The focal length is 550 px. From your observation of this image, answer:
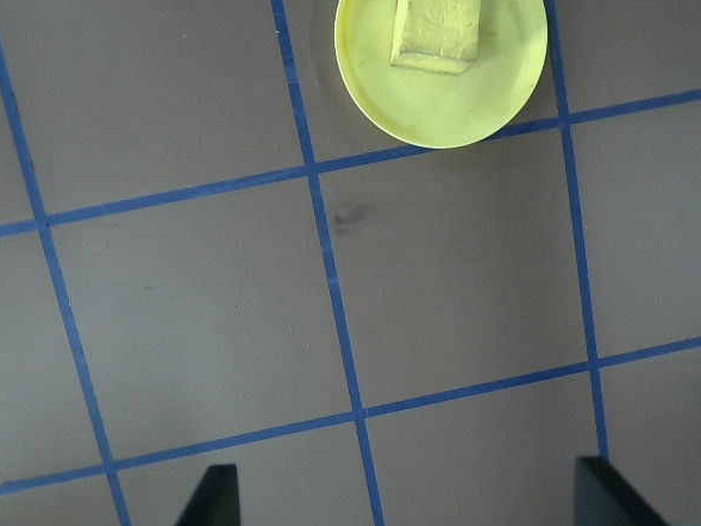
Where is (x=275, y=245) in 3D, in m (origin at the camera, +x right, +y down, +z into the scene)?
(-0.069, -0.016, 0.509)

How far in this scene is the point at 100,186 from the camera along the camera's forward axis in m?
0.49

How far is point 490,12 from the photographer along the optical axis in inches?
19.10

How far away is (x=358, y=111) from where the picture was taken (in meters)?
0.49

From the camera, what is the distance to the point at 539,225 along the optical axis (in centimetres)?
51.9

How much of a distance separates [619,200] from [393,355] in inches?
10.30

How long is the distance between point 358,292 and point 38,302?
29.2cm

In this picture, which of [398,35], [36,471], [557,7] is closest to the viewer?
[398,35]

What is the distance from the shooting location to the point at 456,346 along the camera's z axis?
1.747ft

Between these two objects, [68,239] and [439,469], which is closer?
[68,239]

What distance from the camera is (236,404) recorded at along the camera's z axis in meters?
0.53

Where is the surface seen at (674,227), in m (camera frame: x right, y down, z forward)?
(0.314, -0.034, 0.526)

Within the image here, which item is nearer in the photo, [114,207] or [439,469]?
[114,207]

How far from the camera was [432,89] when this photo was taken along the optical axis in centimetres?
49.2

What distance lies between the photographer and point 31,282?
504mm

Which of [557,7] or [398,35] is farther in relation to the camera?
[557,7]

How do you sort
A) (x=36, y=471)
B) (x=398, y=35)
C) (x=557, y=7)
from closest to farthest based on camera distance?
(x=398, y=35)
(x=557, y=7)
(x=36, y=471)

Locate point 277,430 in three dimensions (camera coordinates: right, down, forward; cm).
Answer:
(-7.1, 16.3, 53.6)

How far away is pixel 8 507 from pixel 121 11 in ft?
1.56

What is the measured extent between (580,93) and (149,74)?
386mm

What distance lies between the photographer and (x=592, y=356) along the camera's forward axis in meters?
0.54

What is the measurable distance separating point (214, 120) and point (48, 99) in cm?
14.2

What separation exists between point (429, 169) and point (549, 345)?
0.21 metres
